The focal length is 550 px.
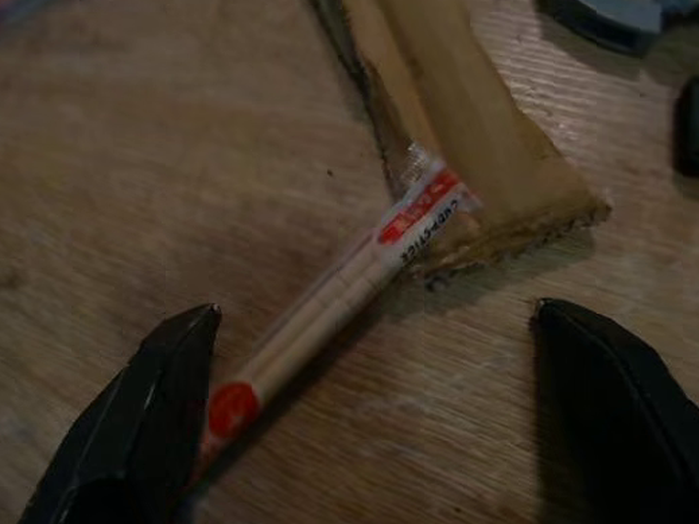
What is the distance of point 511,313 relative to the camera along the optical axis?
10.7cm

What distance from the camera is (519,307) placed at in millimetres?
107

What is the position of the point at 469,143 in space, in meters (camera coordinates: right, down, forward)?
(0.023, -0.023, 0.106)

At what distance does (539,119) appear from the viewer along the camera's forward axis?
118 mm

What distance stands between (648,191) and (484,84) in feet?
0.128

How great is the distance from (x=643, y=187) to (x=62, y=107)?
13.8 cm

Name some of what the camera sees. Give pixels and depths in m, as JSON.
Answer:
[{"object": "cardboard strip", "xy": [446, 128], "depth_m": 0.108}, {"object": "pack", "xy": [338, 282], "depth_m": 0.101}]

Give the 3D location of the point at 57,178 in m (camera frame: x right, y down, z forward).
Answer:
(-0.072, -0.020, 0.131)

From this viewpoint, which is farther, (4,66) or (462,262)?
(4,66)

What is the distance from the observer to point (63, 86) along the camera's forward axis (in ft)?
0.458

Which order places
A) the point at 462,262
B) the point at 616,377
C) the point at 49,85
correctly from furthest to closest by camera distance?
the point at 49,85 > the point at 462,262 > the point at 616,377

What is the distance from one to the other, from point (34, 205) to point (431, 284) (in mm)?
97

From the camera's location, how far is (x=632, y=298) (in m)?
0.106

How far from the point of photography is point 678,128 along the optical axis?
0.110 m

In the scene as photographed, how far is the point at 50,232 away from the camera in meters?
0.127

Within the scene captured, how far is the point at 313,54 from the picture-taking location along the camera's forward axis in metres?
0.131

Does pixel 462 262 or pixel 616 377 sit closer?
pixel 616 377
